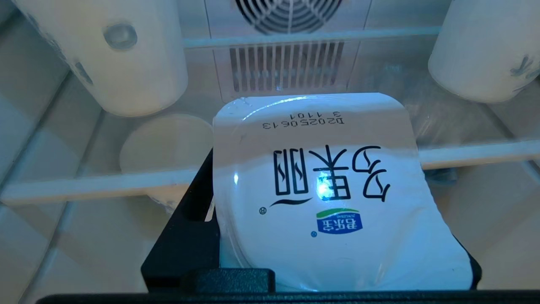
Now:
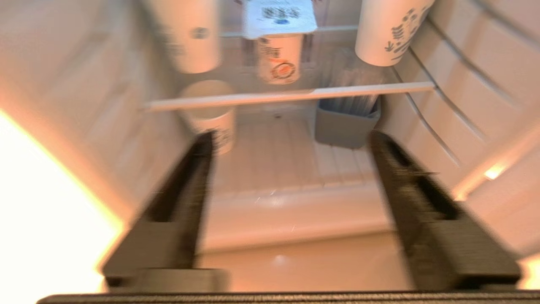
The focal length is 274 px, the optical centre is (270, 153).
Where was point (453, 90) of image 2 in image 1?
out of view
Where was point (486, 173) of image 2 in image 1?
out of view
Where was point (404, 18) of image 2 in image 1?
out of view
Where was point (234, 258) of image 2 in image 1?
out of view
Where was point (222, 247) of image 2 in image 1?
out of view
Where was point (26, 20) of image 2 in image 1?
out of view
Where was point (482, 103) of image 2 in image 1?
out of view
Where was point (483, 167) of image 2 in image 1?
out of view
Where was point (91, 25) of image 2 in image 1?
out of view
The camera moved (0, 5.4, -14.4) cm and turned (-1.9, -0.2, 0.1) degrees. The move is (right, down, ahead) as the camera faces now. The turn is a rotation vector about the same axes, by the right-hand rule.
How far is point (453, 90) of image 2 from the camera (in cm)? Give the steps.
Match in image 1: out of view, so can't triangulate
Depth ≈ 24.5 cm
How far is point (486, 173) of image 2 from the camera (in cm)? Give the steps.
Match in image 1: out of view, so can't triangulate
Depth ≈ 22.8 cm
